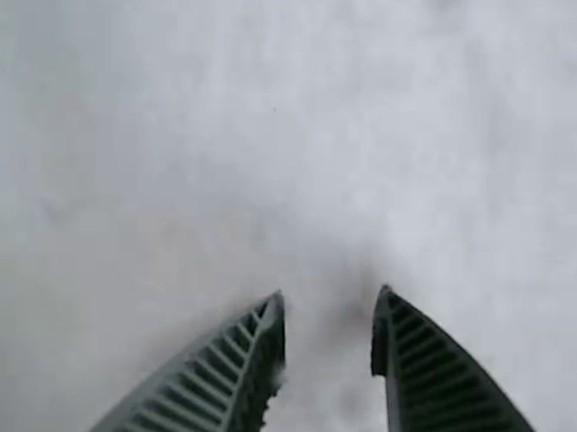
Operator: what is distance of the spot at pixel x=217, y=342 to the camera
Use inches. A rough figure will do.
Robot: roughly 4 in
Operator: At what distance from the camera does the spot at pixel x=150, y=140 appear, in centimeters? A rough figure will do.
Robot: roughly 14 cm
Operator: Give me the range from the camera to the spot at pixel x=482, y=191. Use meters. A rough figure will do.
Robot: roughly 0.12 m
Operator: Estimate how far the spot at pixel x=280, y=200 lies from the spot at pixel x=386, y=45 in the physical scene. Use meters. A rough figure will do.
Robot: roughly 0.04 m
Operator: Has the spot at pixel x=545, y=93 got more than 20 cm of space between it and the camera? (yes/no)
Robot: no
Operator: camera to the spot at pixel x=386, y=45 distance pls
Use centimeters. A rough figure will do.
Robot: roughly 12 cm
